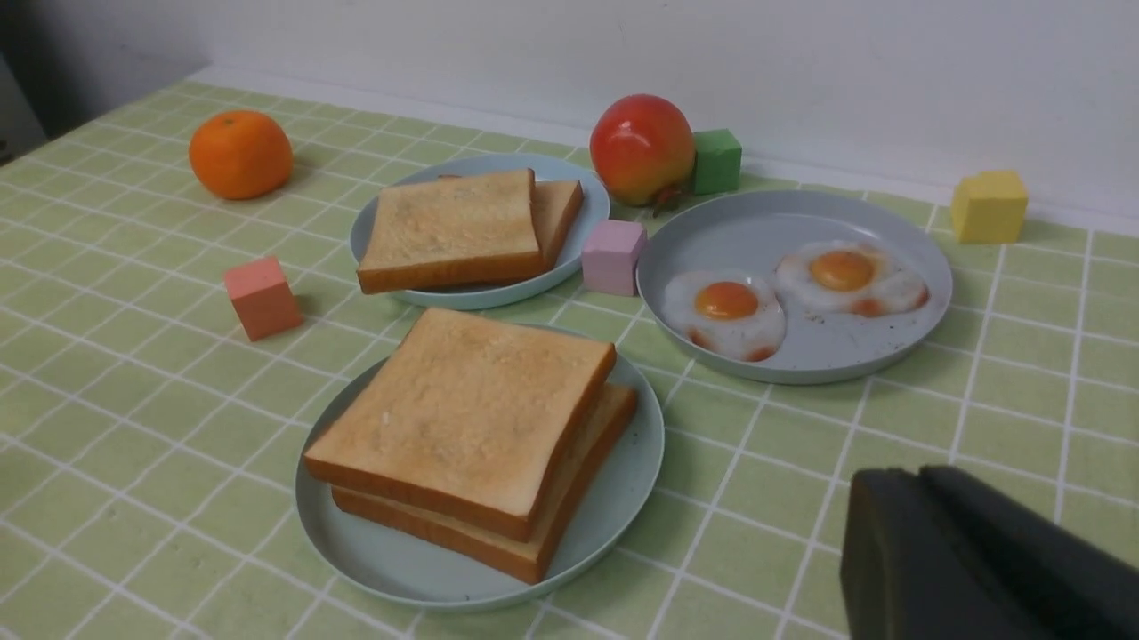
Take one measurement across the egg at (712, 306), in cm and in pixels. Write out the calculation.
Physical size: about 8.1 cm
Endpoints: (664, 290), (785, 332)
Size in pixels = sqrt((785 - 664)^2 + (332 - 290)^2) = 128 px
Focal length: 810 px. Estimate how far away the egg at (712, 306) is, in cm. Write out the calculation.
Distance = focal length * physical size / size in pixels = 810 * 8.1 / 128 = 51.3 cm
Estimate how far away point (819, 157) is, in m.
0.626
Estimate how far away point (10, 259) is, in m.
0.630
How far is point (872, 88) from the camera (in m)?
0.574
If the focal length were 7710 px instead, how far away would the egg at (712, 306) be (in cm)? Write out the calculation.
Distance = focal length * physical size / size in pixels = 7710 * 8.1 / 128 = 487.9 cm
